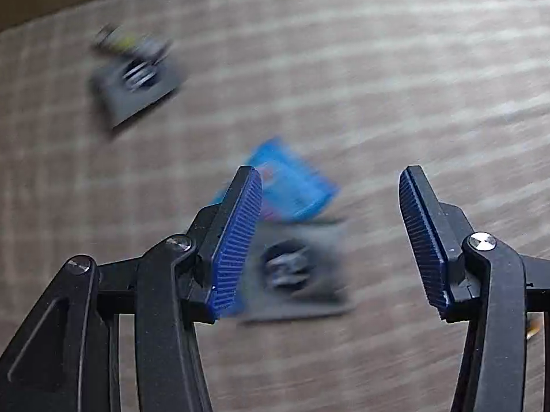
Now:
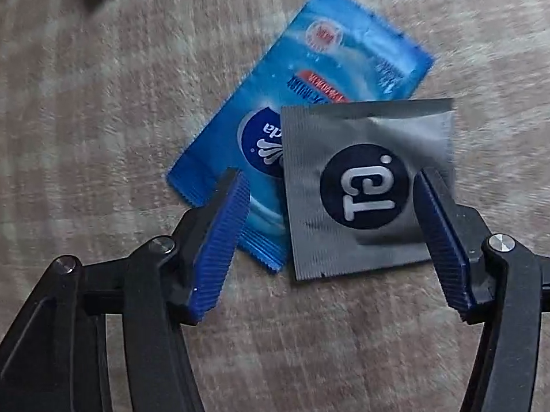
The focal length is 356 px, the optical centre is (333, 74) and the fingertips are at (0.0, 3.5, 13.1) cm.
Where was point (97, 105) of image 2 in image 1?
[118, 202]
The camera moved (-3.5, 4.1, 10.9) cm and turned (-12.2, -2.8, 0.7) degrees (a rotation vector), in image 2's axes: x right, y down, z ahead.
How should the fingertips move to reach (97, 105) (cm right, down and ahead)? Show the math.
Same point in image 1: (118, 202)
Lens distortion: too large to triangulate
Depth ≈ 18.1 cm
Right of the camera ≈ -14.4 cm
Down from the camera ≈ 1.9 cm
From the fingertips = (right, down, depth) − fingertips = (-14.4, 1.9, 18.1) − (0.0, 3.5, 13.1) = (-14.4, -1.6, 5.0) cm
Between the fingers? no
